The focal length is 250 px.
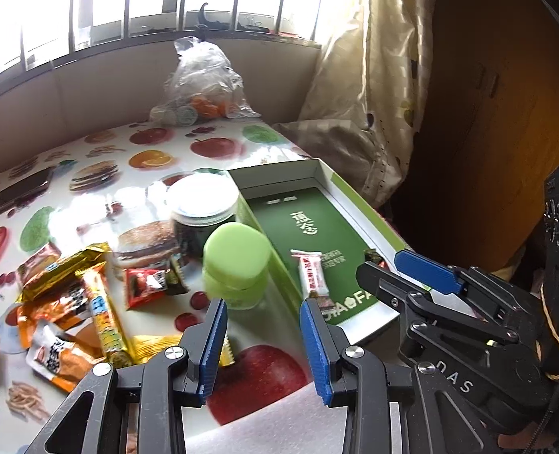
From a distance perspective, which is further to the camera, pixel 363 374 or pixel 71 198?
pixel 71 198

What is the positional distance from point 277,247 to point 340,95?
2.124 feet

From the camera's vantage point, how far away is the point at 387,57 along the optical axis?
52.1cm

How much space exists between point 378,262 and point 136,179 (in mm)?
349

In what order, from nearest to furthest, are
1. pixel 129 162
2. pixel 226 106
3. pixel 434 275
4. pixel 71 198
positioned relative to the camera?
pixel 434 275 → pixel 71 198 → pixel 129 162 → pixel 226 106

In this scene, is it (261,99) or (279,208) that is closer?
(279,208)

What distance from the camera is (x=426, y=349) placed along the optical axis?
0.08 metres

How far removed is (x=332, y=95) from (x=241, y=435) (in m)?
0.82

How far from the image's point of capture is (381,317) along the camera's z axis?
0.22 metres

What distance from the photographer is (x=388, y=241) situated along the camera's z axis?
0.28m

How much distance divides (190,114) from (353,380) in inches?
21.54

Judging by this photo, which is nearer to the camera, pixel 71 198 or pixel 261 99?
pixel 71 198

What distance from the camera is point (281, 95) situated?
2.284 feet

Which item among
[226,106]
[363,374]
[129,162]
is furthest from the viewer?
[226,106]

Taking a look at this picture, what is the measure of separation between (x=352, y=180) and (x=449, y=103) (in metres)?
0.48

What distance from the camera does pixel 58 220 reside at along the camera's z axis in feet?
0.78

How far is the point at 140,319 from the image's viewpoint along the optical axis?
18.2 centimetres

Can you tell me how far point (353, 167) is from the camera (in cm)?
66.5

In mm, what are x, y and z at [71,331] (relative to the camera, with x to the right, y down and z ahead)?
(-192, 95, 152)

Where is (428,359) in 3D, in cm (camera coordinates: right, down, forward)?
(6.3, 5.2, 7.7)

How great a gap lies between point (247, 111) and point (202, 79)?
12.0 centimetres

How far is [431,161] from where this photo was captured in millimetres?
749

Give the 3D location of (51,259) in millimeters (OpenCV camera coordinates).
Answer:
(-252, 32, 184)
